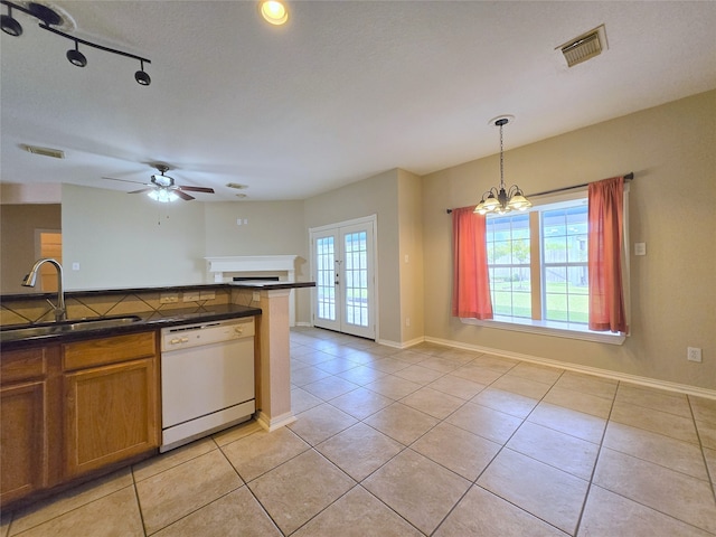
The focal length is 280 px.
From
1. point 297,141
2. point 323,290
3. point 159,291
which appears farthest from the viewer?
point 323,290

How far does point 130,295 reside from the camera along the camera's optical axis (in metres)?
2.11

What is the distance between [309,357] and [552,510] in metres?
3.00

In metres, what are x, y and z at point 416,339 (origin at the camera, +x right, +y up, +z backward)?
(0.93, -1.13, -4.40)

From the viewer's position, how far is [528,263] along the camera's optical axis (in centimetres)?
364

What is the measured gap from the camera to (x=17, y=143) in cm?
319

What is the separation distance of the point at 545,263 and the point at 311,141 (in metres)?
3.29

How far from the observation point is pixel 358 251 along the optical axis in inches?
191

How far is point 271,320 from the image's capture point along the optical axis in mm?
2129

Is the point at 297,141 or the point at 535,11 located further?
the point at 297,141

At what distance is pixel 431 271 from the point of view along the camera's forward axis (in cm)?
446

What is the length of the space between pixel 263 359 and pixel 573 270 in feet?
11.8

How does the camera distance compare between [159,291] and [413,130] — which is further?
[413,130]

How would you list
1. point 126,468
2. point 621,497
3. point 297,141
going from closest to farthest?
point 621,497, point 126,468, point 297,141

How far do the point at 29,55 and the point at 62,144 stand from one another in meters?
1.80

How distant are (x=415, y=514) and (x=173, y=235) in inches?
248

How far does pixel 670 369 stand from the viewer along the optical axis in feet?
8.68

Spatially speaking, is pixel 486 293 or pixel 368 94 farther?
pixel 486 293

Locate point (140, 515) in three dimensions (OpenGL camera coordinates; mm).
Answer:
(-1099, -1246, -1398)

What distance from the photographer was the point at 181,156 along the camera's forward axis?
3656mm

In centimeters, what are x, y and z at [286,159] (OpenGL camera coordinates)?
(-98, 150, -382)

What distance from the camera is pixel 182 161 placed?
3.85 metres

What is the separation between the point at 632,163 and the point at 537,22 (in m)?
2.05
